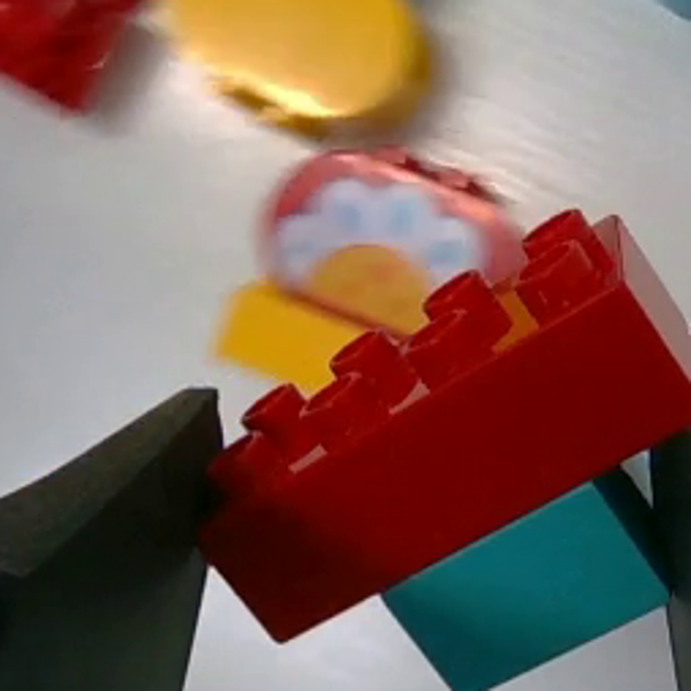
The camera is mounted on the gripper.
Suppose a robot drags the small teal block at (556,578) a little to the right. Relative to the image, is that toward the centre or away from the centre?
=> away from the centre
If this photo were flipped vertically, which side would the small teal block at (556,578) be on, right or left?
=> right
